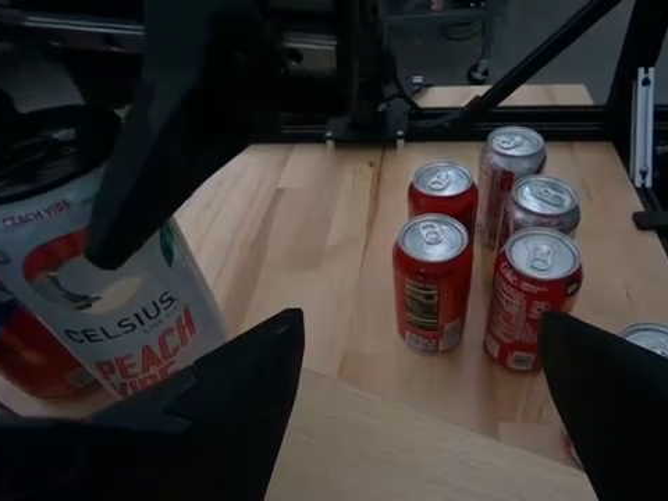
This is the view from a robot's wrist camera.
To open up the sideways distance to the red can near <537, 277>, should the arm shift left or right as seen by the wrist camera?
left
After a vertical flip (top swapped with bottom), which half of the image would the white can near <132, 317> be in, left or right?
left
Suppose the red can near <537, 277> was accidentally set down in the white can near <132, 317>'s spot. To return it, should it go left or right in this view?
right
